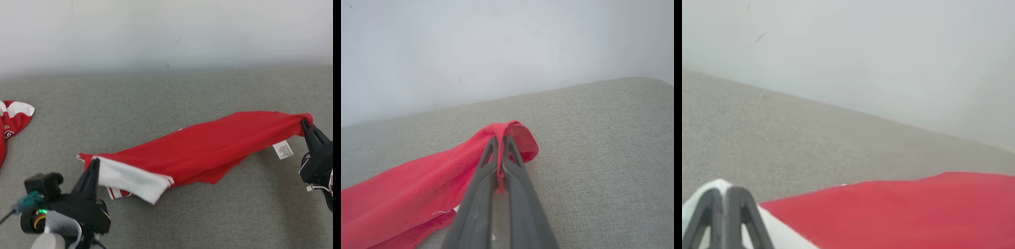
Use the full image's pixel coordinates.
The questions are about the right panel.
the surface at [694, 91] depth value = 14in
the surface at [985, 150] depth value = 26in
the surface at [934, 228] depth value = 13in
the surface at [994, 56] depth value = 31in
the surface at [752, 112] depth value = 15in
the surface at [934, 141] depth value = 22in
